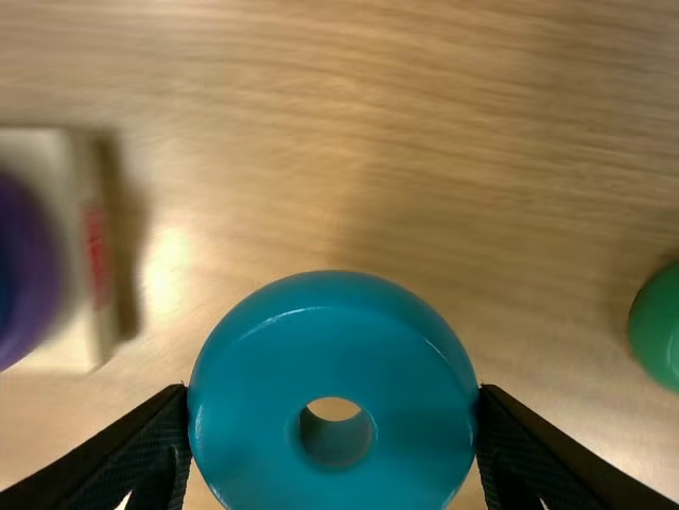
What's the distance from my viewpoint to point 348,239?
15.4 cm
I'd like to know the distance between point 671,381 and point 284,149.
16.4 cm
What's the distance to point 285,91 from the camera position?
14.0 cm
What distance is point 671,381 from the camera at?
15.0 cm
